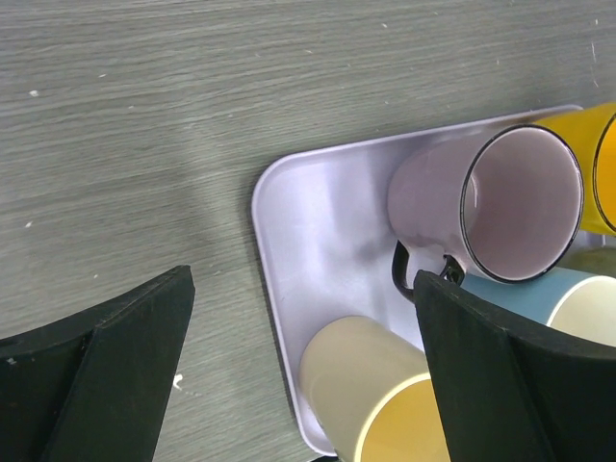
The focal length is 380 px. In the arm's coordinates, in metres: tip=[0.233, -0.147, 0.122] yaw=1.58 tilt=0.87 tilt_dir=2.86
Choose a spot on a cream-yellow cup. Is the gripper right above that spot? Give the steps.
Cream-yellow cup: at (364, 377)
Where the gripper would land: (255, 249)
Offset right in the picture ~ 0.046 m
Offset up in the picture ~ -0.063 m
Picture right, in the arm's axes = (cos(yaw), sin(yaw)) = (cos(1.58), sin(1.58)) = (-0.009, 1.000)
Picture up, in the arm's axes = (-sin(yaw), cos(yaw)) = (-1.000, -0.009)
Move = offset right * picture right + offset up * picture up = 0.046 * (-0.009, 1.000) + (-0.063) * (-1.000, -0.009) = (0.063, 0.047) m
Target = tip + move = (0.233, -0.147) + (0.063, 0.047) = (0.296, -0.100) m
Distance to move = sqrt(0.063**2 + 0.047**2) = 0.079 m
Lined up (within 0.02 m)? 0.079 >= 0.02, so no
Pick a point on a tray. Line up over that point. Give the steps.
Tray: at (325, 241)
Where the gripper would land: (255, 249)
Offset right in the picture ~ 0.051 m
Offset up in the picture ~ 0.004 m
Picture right, in the arm's axes = (cos(yaw), sin(yaw)) = (cos(1.58), sin(1.58)) = (-0.009, 1.000)
Picture up, in the arm's axes = (-sin(yaw), cos(yaw)) = (-1.000, -0.009)
Move = offset right * picture right + offset up * picture up = 0.051 * (-0.009, 1.000) + 0.004 * (-1.000, -0.009) = (-0.004, 0.051) m
Target = tip + move = (0.233, -0.147) + (-0.004, 0.051) = (0.229, -0.096) m
Distance to move = sqrt((-0.004)**2 + 0.051**2) = 0.051 m
Lined up to begin with (within 0.02 m)? 0.051 >= 0.02, so no
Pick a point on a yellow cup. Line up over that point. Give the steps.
Yellow cup: at (589, 130)
Where the gripper would land: (255, 249)
Offset right in the picture ~ 0.195 m
Offset up in the picture ~ 0.076 m
Picture right, in the arm's axes = (cos(yaw), sin(yaw)) = (cos(1.58), sin(1.58)) = (-0.009, 1.000)
Picture up, in the arm's axes = (-sin(yaw), cos(yaw)) = (-1.000, -0.009)
Move = offset right * picture right + offset up * picture up = 0.195 * (-0.009, 1.000) + 0.076 * (-1.000, -0.009) = (-0.078, 0.194) m
Target = tip + move = (0.233, -0.147) + (-0.078, 0.194) = (0.155, 0.047) m
Distance to move = sqrt((-0.078)**2 + 0.194**2) = 0.209 m
Lined up to begin with (within 0.02 m)? 0.209 >= 0.02, so no
